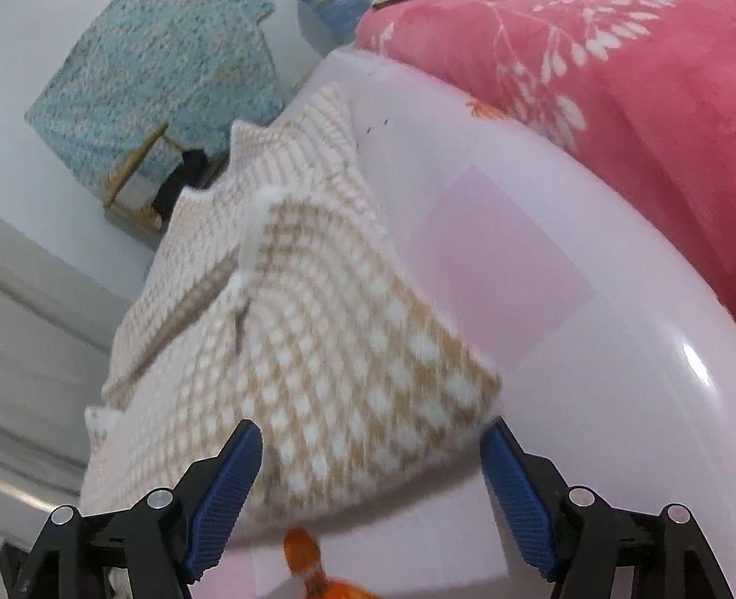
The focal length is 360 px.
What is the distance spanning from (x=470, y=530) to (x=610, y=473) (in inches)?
2.00

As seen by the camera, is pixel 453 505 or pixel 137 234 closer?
pixel 453 505

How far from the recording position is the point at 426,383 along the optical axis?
109 mm

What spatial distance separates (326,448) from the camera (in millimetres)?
125

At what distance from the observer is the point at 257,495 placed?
5.17 inches

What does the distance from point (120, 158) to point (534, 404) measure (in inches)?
82.38

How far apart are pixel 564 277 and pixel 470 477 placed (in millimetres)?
83

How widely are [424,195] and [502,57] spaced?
137 mm

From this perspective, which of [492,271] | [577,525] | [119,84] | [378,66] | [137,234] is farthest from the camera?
[137,234]

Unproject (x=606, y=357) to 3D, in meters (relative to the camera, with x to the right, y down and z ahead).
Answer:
(0.081, 0.018, 0.103)

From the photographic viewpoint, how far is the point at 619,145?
0.128 meters

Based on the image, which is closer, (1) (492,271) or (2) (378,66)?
(1) (492,271)

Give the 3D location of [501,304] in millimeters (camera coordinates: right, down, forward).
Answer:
(54, 1, 139)

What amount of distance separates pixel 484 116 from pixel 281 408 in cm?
20.6

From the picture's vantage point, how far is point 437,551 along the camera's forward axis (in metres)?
0.103

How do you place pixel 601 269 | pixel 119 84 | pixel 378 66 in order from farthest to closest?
1. pixel 119 84
2. pixel 378 66
3. pixel 601 269

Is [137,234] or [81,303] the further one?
[137,234]

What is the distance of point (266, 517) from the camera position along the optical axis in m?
0.132

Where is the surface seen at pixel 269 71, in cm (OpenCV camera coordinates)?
(-48.2, -113.6, 149.0)

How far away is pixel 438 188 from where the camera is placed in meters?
0.192

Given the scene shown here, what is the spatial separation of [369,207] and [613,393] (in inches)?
6.25

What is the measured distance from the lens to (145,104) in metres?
1.376

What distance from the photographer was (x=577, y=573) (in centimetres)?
4.3
